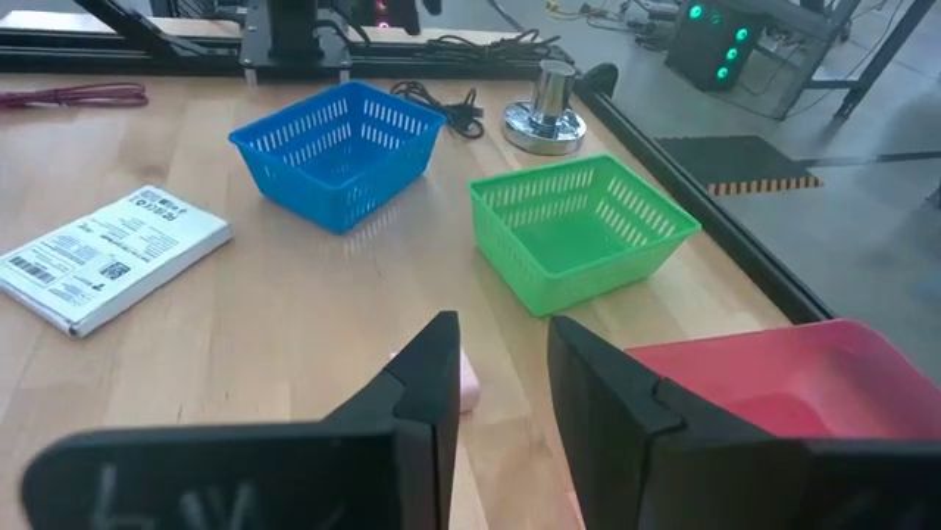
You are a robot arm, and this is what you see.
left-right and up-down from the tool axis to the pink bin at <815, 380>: 22.0 cm to the right, 13.0 cm down
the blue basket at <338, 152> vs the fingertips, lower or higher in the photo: higher
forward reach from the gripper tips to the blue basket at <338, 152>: 38.3 cm
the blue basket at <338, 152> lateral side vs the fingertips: left
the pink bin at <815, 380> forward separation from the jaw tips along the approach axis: 17.3 cm
